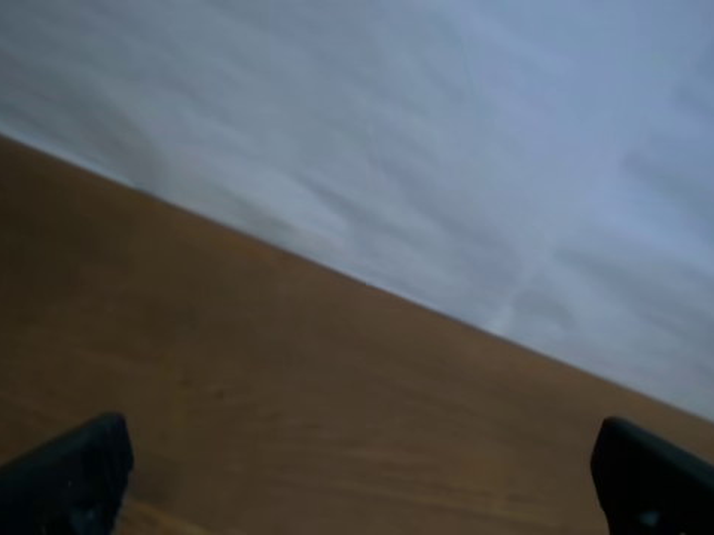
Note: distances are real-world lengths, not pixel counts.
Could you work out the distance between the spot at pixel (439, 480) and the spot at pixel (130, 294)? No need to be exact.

Best guess: 37 cm.

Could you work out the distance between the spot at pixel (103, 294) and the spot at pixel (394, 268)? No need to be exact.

Best guess: 37 cm.

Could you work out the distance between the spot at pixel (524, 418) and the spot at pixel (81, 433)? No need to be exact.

Best guess: 60 cm.

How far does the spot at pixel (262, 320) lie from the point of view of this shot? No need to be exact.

About 56 cm from the camera.

